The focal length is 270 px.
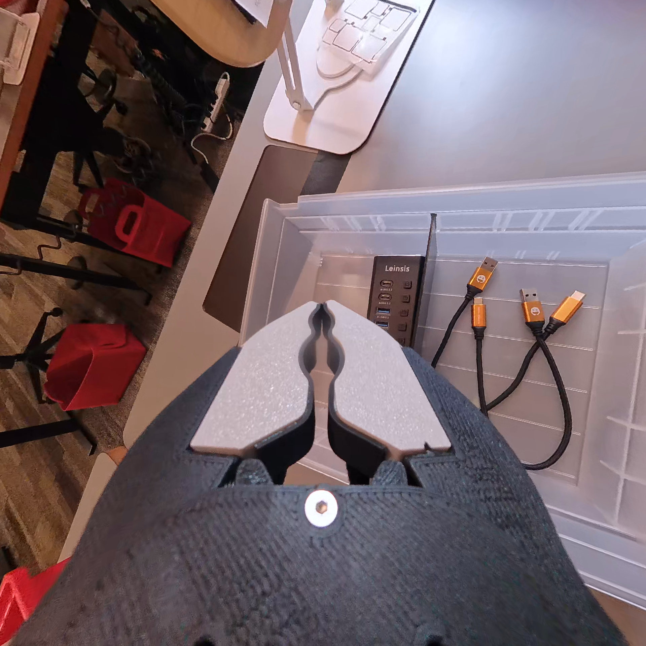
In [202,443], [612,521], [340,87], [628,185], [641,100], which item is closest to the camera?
[202,443]

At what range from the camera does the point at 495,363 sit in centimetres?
24.6

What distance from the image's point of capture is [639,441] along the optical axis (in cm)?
17.1

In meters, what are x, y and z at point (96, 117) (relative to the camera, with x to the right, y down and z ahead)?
(-1.206, -1.091, 1.442)

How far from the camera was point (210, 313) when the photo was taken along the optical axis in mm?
400

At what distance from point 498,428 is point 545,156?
0.818ft

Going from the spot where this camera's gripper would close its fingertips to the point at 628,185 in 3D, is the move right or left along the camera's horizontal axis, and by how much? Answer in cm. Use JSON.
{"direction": "right", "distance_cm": 16.9}

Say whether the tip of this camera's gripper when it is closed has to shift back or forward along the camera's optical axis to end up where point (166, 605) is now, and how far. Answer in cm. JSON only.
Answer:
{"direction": "back", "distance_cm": 10.5}

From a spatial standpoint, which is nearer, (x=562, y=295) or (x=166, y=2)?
(x=166, y=2)

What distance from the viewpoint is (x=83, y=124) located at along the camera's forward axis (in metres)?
1.374

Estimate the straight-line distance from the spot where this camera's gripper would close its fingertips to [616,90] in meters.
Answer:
0.321

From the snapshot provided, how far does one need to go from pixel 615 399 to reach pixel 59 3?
64.38 inches

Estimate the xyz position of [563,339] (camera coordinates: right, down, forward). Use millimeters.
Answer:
(202, 14, 229)

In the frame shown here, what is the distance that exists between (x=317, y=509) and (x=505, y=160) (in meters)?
0.331

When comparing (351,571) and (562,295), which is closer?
(351,571)

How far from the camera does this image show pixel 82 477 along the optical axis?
1.752 metres

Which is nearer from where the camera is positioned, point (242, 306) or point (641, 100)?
point (641, 100)

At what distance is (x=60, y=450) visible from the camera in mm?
1885

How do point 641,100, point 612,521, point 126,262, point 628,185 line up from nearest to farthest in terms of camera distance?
point 628,185 → point 612,521 → point 641,100 → point 126,262

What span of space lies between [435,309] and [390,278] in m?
0.055

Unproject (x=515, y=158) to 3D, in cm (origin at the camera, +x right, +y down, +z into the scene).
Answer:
(18.1, -15.5, 25.5)

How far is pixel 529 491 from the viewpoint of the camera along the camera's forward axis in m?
0.057

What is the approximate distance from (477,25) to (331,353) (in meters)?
0.395

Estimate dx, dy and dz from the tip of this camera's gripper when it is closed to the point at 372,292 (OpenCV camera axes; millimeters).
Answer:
(51, -22, 130)

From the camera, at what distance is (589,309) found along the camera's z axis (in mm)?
224

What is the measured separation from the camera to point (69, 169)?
7.080 ft
